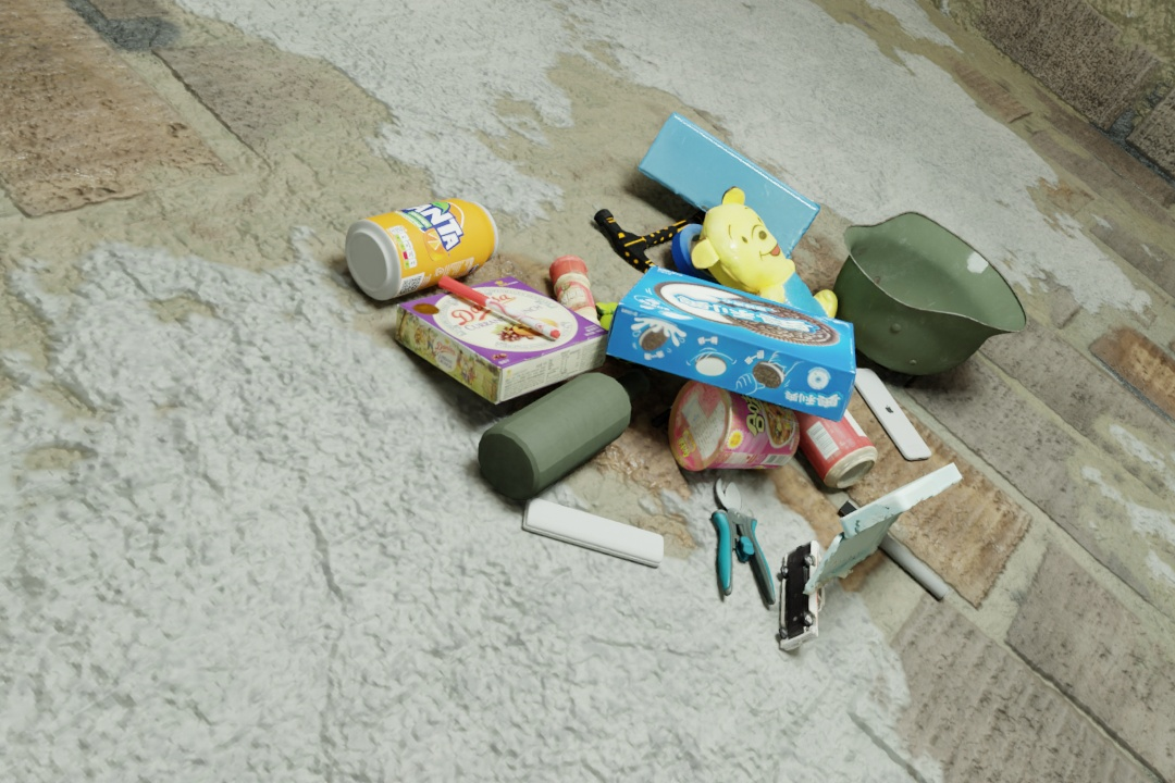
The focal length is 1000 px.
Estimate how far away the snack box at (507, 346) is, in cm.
95.7
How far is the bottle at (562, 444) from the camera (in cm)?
93.2
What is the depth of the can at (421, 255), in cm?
99.8
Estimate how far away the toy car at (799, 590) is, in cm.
93.5
